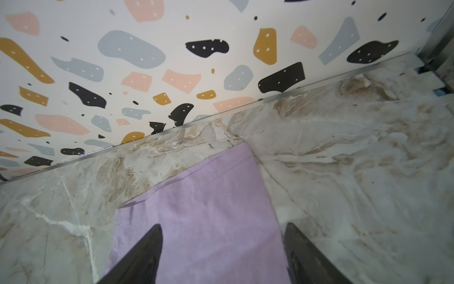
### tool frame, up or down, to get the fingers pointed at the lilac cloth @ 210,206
down

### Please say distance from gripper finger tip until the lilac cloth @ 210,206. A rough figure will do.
8 cm

